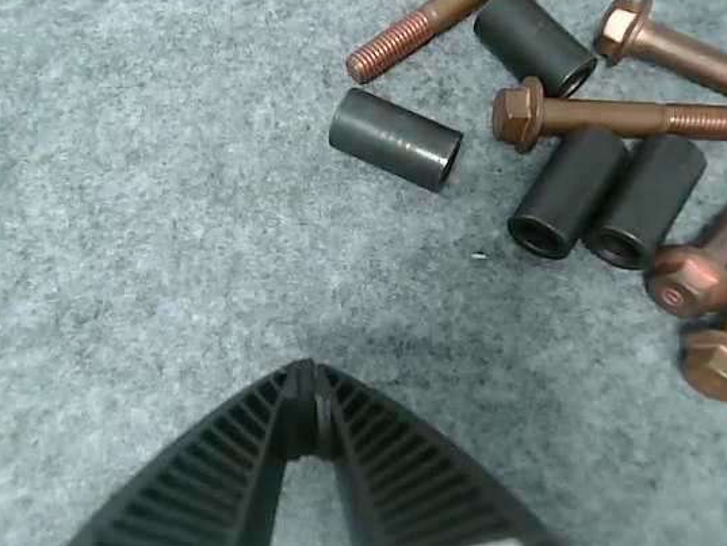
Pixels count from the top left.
How far off is the spot at (505,454) from whoever took this picture? Answer in a sentence. In camera coordinates, the spot at (505,454) has a depth of 153 mm.
camera to the spot at (479,428) distance pls
Answer in a sentence. The distance from the camera to the spot at (479,428) comes out to 155 mm.
What's the as-the-crow-flies distance from the spot at (270,245) to the spot at (479,428)? Answer in a sentence. Taking depth into account, the spot at (270,245) and the spot at (479,428) are 74 mm apart.
Tell me the distance between the camera and the spot at (677,171). Answer in a sentence. By my estimate, the spot at (677,171) is 160 mm from the camera.
